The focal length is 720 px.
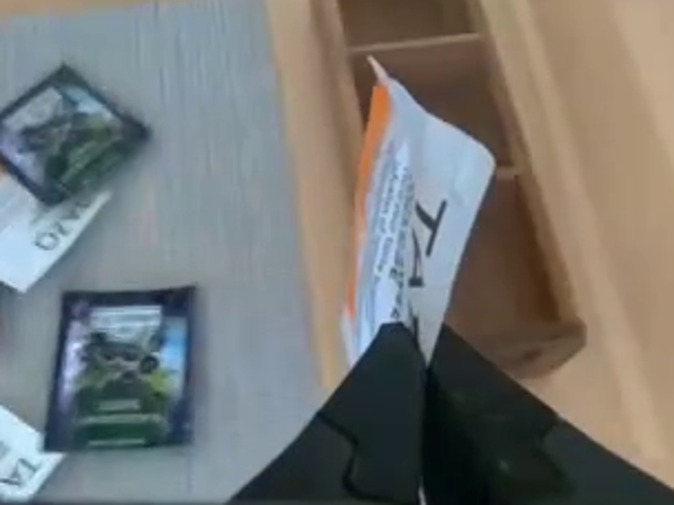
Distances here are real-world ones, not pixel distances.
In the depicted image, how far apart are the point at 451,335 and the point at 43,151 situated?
32.7 centimetres

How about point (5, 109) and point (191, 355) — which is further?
point (5, 109)

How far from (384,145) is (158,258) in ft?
0.773

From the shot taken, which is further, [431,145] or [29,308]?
[29,308]

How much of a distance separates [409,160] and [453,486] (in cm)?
6.2

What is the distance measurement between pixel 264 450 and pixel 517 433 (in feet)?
0.823

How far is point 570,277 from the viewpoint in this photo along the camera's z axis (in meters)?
0.349

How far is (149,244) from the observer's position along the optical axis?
1.164ft

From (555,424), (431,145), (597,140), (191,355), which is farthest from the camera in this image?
(597,140)

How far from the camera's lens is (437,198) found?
0.111 meters

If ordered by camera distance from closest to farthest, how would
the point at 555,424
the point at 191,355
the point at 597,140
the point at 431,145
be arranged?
the point at 555,424 < the point at 431,145 < the point at 191,355 < the point at 597,140

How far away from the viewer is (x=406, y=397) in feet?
0.269

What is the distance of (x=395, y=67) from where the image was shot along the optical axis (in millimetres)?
353

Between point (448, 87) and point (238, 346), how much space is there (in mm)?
163

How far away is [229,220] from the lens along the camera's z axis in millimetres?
361

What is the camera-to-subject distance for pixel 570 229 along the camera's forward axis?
360mm

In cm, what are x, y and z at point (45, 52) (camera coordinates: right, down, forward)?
(-16.6, -11.4, 40.8)

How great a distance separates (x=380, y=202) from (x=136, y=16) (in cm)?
33.6

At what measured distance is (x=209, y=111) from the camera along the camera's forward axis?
391 millimetres

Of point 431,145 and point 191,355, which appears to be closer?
point 431,145

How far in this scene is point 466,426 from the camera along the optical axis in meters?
0.075

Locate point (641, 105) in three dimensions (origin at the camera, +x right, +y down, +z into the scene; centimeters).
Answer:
(16.7, -8.1, 39.4)

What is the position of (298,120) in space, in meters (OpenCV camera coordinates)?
(-0.021, -0.071, 0.388)
